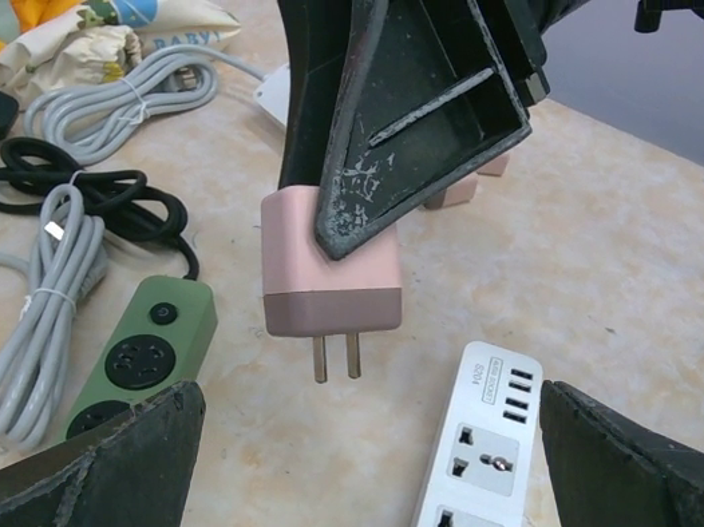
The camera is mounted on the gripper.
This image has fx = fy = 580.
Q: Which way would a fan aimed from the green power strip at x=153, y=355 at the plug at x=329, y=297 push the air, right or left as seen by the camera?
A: right
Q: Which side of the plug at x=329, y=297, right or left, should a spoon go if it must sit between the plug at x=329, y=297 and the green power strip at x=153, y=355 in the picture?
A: left
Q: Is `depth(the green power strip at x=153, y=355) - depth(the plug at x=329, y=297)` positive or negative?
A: positive
